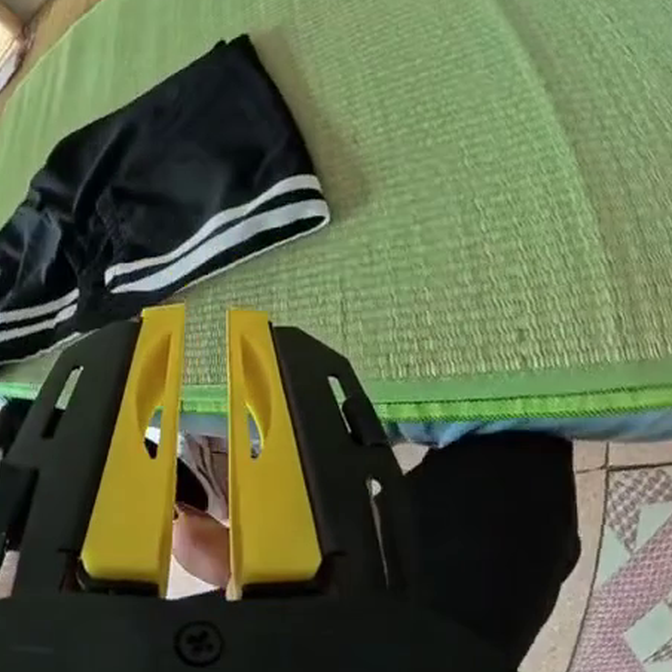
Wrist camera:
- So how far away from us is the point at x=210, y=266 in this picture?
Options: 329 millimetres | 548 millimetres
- 329 millimetres
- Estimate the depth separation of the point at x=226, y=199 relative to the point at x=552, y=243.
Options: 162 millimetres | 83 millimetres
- 83 millimetres
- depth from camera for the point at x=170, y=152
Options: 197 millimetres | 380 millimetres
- 380 millimetres
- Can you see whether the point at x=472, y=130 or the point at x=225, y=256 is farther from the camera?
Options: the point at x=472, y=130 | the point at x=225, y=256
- the point at x=225, y=256
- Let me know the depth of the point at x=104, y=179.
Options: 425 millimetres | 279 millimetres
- 425 millimetres
